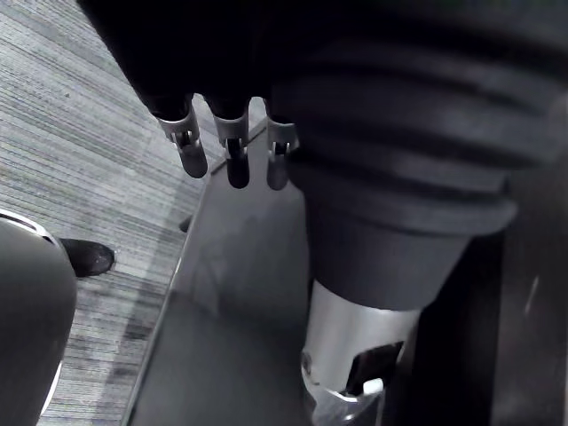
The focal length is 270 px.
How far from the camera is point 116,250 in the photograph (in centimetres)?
53.2

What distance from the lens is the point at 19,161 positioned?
463 millimetres

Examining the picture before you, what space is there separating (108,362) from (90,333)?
6.6 centimetres

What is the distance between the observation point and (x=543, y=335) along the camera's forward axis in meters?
0.074

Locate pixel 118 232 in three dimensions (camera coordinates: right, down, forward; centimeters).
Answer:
(-34.6, 2.4, 53.6)

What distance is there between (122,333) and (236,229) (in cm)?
44.3

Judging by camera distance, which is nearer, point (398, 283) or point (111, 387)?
point (398, 283)

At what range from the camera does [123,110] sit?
1.822 feet

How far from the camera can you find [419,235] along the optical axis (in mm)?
60

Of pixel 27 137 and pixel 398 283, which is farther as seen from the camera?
pixel 27 137

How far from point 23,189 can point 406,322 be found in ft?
2.093

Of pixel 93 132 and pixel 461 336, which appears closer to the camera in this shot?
pixel 461 336

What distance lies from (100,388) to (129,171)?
0.419 metres

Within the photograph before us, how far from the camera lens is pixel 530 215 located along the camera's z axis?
83mm

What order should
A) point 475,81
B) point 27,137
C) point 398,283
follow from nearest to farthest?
point 475,81, point 398,283, point 27,137

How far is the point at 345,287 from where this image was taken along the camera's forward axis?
73mm

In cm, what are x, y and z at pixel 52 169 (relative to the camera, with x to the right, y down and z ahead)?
(-43.6, -9.5, 48.7)

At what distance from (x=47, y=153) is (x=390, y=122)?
642mm

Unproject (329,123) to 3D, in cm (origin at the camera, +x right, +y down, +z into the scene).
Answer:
(0.8, -2.1, 5.9)

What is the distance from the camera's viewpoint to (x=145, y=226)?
562 mm

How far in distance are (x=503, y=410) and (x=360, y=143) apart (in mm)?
81

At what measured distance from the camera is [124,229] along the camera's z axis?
541mm

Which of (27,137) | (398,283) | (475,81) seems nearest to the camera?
(475,81)
